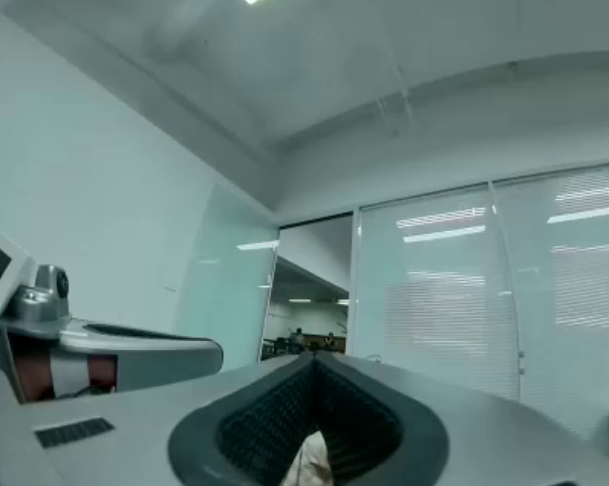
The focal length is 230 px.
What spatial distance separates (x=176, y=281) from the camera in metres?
1.564

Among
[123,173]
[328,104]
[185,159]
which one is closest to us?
[123,173]

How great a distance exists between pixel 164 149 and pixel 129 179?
37.7 centimetres

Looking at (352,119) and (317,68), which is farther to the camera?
(352,119)

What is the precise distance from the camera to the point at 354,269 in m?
1.788

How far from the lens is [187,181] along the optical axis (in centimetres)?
170.4

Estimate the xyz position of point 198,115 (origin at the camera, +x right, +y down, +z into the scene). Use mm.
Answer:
(-1045, -1239, 1977)

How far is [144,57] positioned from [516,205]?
319.7 cm

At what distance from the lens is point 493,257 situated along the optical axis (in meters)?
1.196

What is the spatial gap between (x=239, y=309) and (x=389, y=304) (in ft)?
4.102

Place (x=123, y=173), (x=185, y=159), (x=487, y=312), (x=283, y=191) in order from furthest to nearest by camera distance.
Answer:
(x=283, y=191), (x=185, y=159), (x=123, y=173), (x=487, y=312)

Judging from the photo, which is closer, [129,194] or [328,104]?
[129,194]

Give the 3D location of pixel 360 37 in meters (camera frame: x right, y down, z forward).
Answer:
(0.452, -1.711, 1.501)

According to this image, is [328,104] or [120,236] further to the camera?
[328,104]

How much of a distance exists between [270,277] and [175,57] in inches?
94.51

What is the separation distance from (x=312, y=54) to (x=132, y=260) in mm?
2200

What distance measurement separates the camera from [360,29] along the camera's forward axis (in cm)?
144.4

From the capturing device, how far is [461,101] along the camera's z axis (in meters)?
1.625

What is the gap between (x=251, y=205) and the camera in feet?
7.260

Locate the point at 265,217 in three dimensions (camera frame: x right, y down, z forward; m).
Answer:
(-0.401, -0.259, 2.347)

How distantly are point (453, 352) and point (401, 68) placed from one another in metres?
2.293

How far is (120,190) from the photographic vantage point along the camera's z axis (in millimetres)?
1309

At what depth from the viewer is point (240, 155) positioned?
2.307 meters
